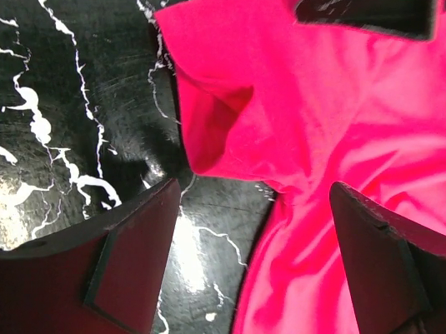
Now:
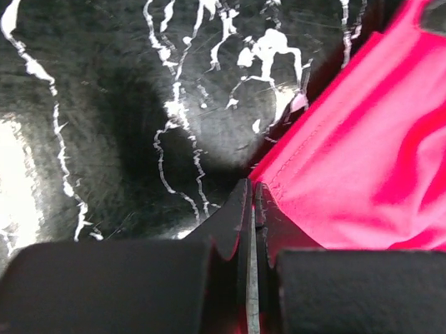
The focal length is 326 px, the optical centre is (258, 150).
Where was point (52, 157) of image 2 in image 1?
[76, 89]
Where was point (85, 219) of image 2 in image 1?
[103, 137]
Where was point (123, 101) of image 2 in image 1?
[123, 48]
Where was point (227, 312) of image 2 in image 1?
on the gripper
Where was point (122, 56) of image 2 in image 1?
[119, 16]
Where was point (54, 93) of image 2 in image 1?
[75, 43]
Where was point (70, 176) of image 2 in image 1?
[90, 104]
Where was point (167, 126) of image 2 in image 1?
[156, 66]
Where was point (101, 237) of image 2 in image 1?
[116, 152]
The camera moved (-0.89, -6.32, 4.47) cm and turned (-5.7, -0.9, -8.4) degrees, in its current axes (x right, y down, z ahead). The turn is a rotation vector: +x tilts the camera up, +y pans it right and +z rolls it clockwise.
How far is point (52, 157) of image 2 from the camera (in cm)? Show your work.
In image 1: (76, 89)
Lens distortion: small
Without the rotation = (76, 89) rotated by (5.7, 0.9, 8.4) degrees = (91, 29)
Parallax in y = 29 - 157 = -128 px
Pixels from centre = 29 - 150 = -121 px
Depth = (focal length * move down - pixels from centre * move ahead) / parallax = (326 * (-6.32) - (-121) * 4.47) / (-128) = (-2060.32 - (-540.87)) / (-128) = -1519.45 / (-128) = 11.9 cm
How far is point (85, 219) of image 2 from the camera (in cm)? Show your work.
In image 1: (103, 137)
Lens distortion: small
Without the rotation = (103, 137) rotated by (5.7, 0.9, 8.4) degrees = (113, 82)
Parallax in y = 82 - 219 = -137 px
Pixels from centre = 82 - 150 = -68 px
Depth = (focal length * move down - pixels from centre * move ahead) / parallax = (326 * (-6.32) - (-68) * 4.47) / (-137) = (-2060.32 - (-303.96)) / (-137) = -1756.36 / (-137) = 12.8 cm
